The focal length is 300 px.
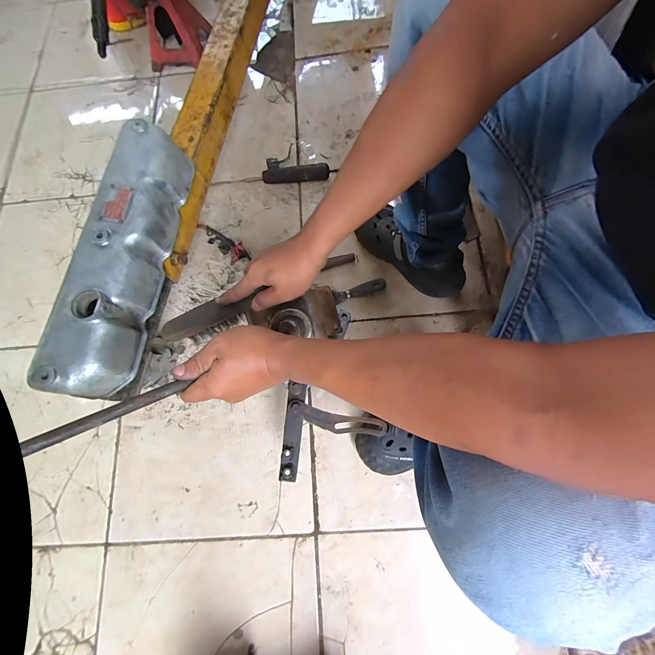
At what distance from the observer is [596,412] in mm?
140

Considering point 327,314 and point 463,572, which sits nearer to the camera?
point 463,572

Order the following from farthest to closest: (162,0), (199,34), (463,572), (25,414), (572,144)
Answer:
(199,34), (162,0), (25,414), (572,144), (463,572)

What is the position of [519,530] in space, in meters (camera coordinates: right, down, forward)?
(0.103, 0.109, 0.163)

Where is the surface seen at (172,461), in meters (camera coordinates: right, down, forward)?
(-0.301, 0.261, 0.586)

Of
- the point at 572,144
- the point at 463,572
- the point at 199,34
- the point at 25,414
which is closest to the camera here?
the point at 463,572

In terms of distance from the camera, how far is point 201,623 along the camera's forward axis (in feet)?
1.680

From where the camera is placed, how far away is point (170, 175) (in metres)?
0.535

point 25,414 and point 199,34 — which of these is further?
point 199,34

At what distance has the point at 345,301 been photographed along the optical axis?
0.665 metres

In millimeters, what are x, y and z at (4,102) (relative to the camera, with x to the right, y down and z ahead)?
(-964, -672, 901)

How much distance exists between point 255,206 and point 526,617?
2.611 ft

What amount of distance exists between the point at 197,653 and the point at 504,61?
0.854 m

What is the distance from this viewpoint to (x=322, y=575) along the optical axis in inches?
20.95

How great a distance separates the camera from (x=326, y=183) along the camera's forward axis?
74.6 centimetres

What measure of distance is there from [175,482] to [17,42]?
132.3 centimetres

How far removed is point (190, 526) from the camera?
55.9cm

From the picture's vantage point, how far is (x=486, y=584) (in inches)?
6.85

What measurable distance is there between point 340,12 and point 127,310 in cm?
103.9

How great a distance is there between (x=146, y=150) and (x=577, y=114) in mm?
601

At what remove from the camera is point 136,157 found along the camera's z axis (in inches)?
19.63

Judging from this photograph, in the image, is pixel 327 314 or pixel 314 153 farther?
pixel 314 153

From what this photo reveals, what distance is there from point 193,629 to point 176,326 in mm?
520
